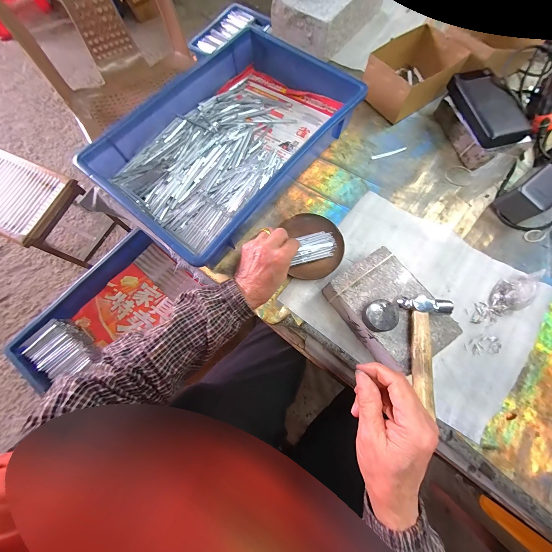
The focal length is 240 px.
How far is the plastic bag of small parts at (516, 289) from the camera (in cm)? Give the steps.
Edges: (488, 305), (544, 269)
Actual size: about 10.1 cm
Size in pixels = sqrt((544 - 488)^2 + (305 - 269)^2) = 67 px
Depth = focal length * actual size / size in pixels = 240 * 10.1 / 67 = 36.2 cm
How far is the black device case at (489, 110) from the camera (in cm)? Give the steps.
Edges: (461, 73), (513, 144)
Actual size: about 15.4 cm
Size in pixels = sqrt((513 - 461)^2 + (144 - 73)^2) = 88 px
Depth = focal length * actual size / size in pixels = 240 * 15.4 / 88 = 42.0 cm
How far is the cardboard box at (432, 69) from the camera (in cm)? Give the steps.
Edges: (369, 104), (459, 44)
Actual size: about 21.5 cm
Size in pixels = sqrt((459 - 369)^2 + (104 - 44)^2) = 108 px
Depth = focal length * actual size / size in pixels = 240 * 21.5 / 108 = 47.8 cm
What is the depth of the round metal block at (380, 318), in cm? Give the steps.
Edges: (361, 315), (399, 315)
Actual size: about 4.6 cm
Size in pixels = 399 - 361 = 38 px
Depth = focal length * actual size / size in pixels = 240 * 4.6 / 38 = 29.1 cm
